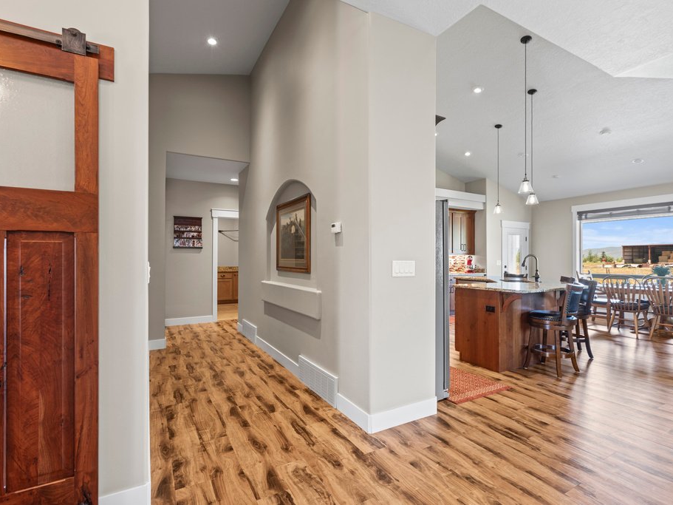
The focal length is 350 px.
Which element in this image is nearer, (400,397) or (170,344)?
(400,397)

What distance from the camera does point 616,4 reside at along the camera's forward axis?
2235 mm

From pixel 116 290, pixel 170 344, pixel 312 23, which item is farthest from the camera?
pixel 170 344

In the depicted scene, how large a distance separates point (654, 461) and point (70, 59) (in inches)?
145

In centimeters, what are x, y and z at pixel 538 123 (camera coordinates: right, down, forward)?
(309, -196, 521)

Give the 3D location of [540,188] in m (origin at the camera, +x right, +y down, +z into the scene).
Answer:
(4.41, -1.37, 7.37)

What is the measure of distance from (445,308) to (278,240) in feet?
7.10

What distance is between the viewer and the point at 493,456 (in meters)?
2.06

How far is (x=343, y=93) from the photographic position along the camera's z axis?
8.99ft

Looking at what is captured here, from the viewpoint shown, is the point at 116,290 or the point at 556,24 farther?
the point at 556,24

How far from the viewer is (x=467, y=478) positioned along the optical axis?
1863 millimetres

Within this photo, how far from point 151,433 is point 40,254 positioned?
1.57 metres

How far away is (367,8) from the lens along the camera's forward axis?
238 cm

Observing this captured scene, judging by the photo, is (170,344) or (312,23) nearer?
(312,23)

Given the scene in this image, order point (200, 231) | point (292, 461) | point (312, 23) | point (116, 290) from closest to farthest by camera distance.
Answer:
1. point (116, 290)
2. point (292, 461)
3. point (312, 23)
4. point (200, 231)

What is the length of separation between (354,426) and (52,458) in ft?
5.54

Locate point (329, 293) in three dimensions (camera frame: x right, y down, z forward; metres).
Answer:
(-0.05, 0.35, 2.99)

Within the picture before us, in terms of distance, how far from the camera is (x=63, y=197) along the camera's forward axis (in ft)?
5.10

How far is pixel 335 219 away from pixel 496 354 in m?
2.26

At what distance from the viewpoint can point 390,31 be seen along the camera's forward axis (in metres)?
2.49

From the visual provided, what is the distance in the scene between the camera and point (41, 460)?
1.52m

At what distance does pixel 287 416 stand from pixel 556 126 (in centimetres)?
544

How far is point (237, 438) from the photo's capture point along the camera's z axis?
7.84ft
